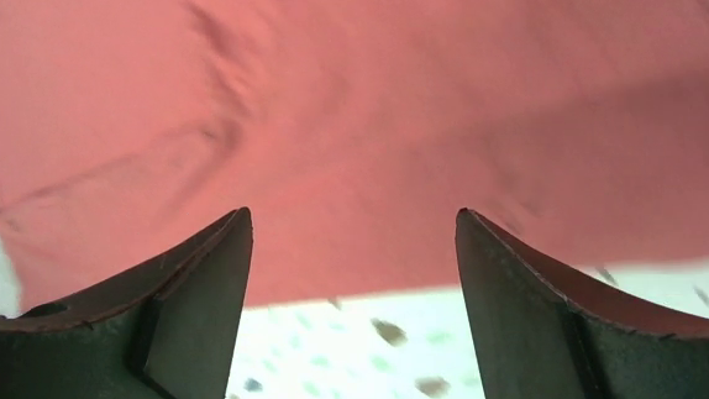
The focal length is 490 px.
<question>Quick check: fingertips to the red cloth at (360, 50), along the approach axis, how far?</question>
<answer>Roughly 11.0 centimetres</answer>
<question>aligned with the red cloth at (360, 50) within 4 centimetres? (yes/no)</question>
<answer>Yes</answer>
